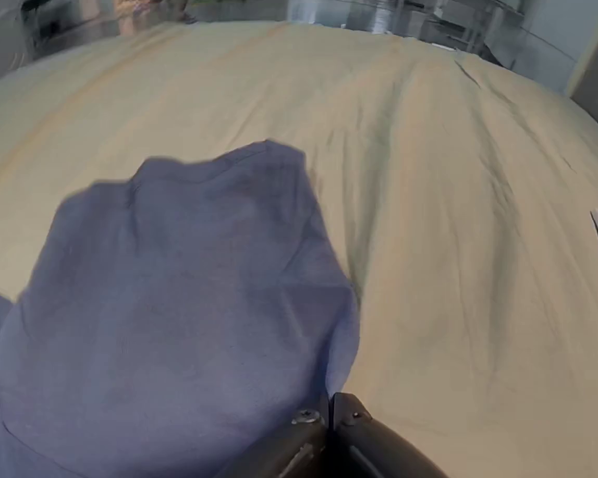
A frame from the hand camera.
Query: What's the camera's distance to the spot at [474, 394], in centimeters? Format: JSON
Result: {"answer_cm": 10.0}
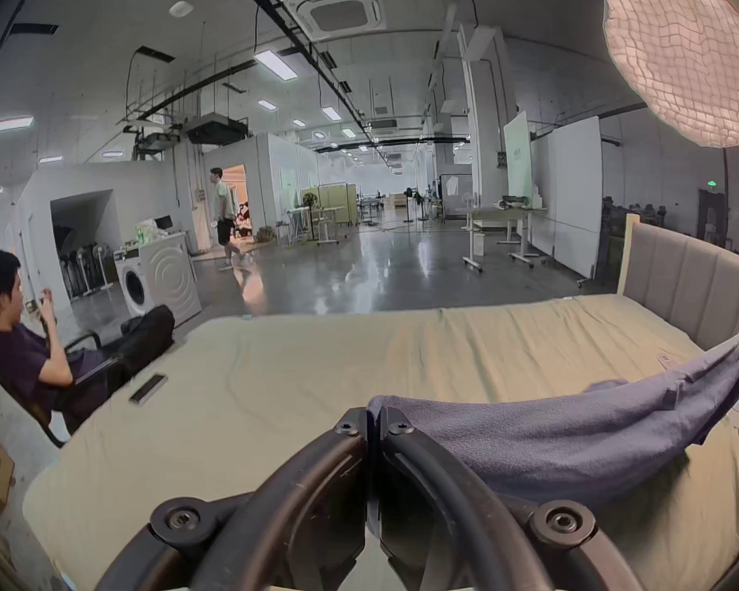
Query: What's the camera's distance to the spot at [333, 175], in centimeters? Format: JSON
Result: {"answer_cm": 689.8}
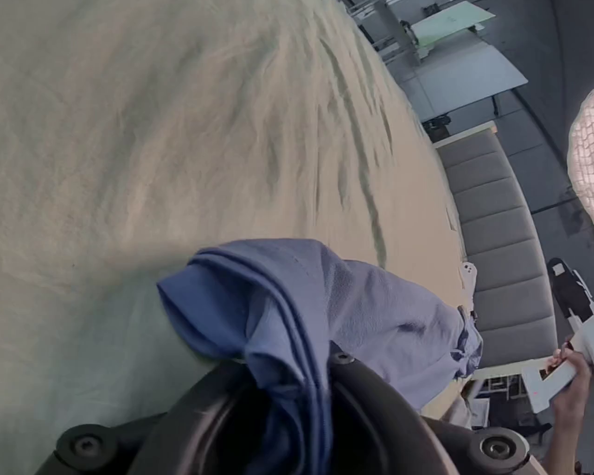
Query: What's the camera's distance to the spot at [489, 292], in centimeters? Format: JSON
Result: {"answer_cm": 87.8}
